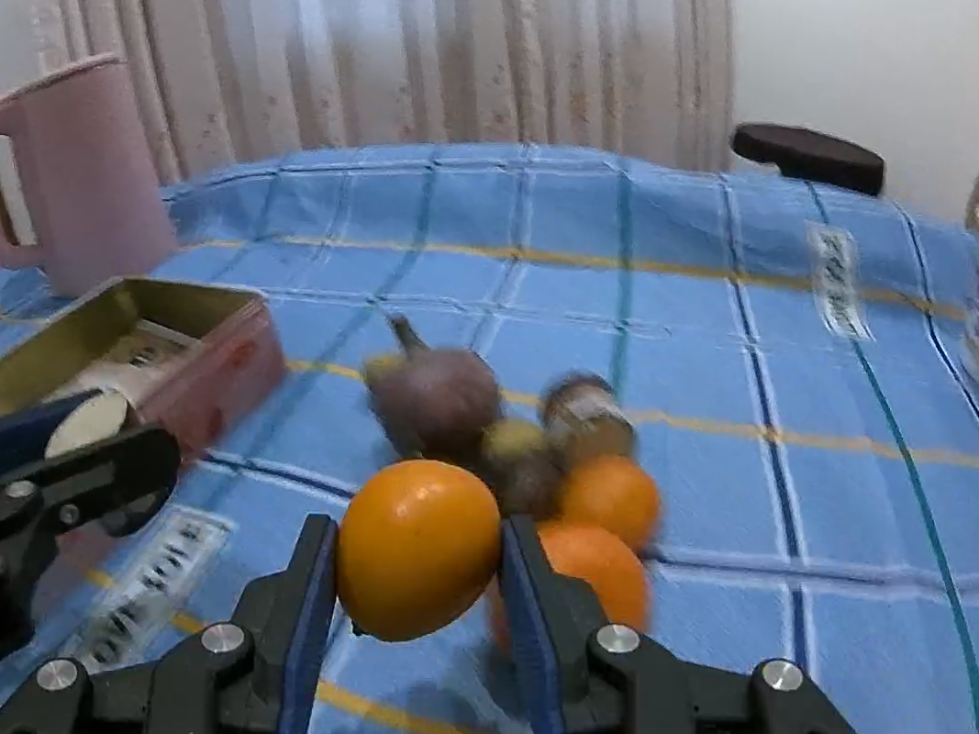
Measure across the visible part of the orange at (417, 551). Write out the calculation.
Actual size ≈ 3.7 cm
Edges: (417, 460), (417, 637)
Size in the image = 637 − 460 = 177 px
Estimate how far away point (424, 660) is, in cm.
16.2
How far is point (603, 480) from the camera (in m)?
0.18
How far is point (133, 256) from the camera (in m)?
0.47
